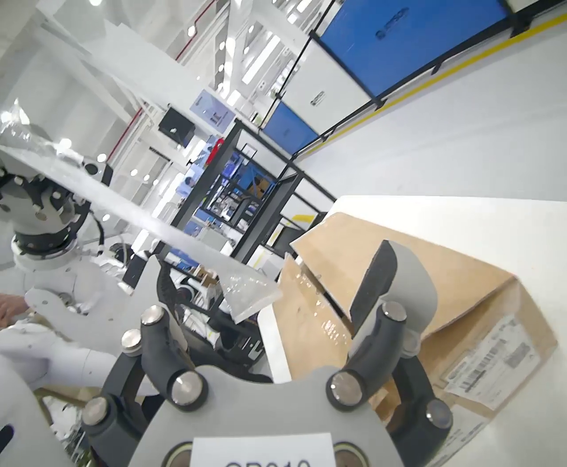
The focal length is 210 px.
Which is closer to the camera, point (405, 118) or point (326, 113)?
point (405, 118)

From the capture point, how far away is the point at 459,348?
161 mm

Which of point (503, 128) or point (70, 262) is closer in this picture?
point (70, 262)

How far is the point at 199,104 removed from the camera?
358.8cm

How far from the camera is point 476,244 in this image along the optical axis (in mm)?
334

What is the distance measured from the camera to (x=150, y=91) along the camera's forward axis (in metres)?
3.357

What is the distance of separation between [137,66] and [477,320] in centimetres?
480.8

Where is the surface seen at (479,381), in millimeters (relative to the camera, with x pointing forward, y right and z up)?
(179, 177, -129)

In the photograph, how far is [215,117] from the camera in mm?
3699

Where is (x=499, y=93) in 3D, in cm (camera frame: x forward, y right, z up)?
(114.9, 131.2, 85.3)

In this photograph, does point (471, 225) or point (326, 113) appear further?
point (326, 113)

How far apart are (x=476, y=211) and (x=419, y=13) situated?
2.213 m

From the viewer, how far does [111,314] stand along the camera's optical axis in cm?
34.3

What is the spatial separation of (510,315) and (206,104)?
4.417 metres

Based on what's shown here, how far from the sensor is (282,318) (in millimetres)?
383

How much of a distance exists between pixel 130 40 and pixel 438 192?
15.526 ft

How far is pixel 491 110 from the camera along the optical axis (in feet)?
3.761

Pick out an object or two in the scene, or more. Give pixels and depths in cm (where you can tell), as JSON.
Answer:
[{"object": "box", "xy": [458, 274], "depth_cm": 18.3}, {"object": "tape strip", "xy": [132, 213]}]
